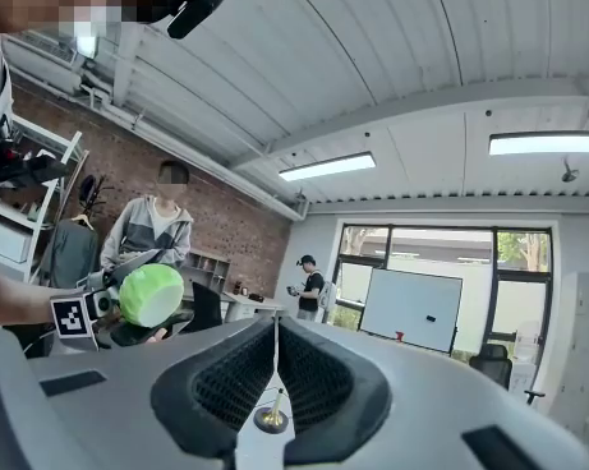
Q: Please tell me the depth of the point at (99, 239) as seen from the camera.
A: The point at (99, 239) sits about 1723 mm away.
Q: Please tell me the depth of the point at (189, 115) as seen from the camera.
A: The point at (189, 115) sits about 2000 mm away.
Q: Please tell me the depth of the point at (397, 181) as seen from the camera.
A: The point at (397, 181) sits about 2531 mm away.
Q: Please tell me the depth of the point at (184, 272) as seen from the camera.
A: The point at (184, 272) sits about 2565 mm away.
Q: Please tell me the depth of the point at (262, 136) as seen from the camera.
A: The point at (262, 136) sits about 2237 mm away.
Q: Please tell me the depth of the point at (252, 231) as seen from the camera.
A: The point at (252, 231) sits about 3573 mm away.
